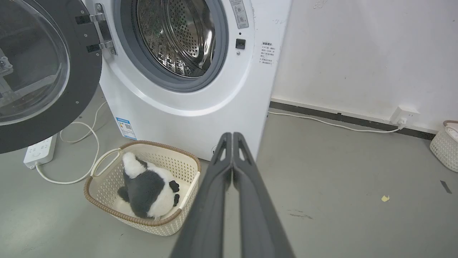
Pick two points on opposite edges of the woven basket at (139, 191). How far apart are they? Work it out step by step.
Physical span: about 25.7 cm
Opposite edges: (125, 223), (160, 144)
Span in the image = sqrt((160 - 125)^2 + (223 - 144)^2) = 86 px
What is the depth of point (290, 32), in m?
0.806
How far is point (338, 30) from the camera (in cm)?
74.9
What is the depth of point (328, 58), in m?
0.824
